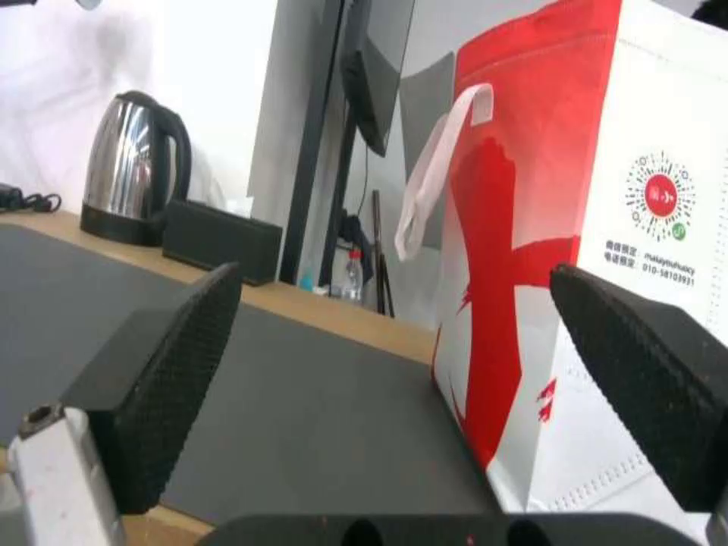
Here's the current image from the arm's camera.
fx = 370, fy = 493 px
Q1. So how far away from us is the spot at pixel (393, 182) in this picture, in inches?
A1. Approximately 105.4 in.

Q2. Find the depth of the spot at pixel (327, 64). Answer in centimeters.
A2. The depth is 95.1 cm.

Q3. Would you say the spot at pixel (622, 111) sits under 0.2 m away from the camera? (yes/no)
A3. No

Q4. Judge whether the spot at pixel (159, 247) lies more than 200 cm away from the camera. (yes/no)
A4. No

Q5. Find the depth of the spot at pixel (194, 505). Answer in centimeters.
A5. Maybe 22.3 cm.

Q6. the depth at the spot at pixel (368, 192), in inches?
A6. Approximately 105.3 in.

